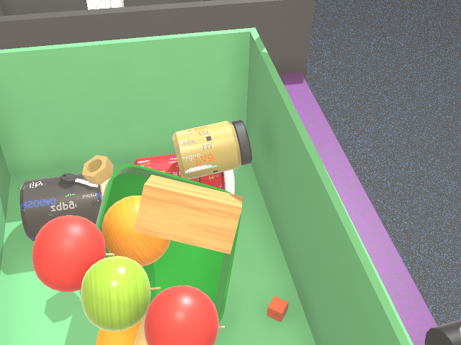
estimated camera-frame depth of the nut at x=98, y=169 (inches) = 27.5
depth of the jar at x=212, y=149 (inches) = 30.0
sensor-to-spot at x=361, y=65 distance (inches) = 95.4
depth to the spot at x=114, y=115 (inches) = 34.6
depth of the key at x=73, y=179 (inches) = 30.6
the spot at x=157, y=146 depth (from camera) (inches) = 36.9
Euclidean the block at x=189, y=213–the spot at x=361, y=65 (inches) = 78.6
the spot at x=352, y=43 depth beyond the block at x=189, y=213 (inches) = 77.7
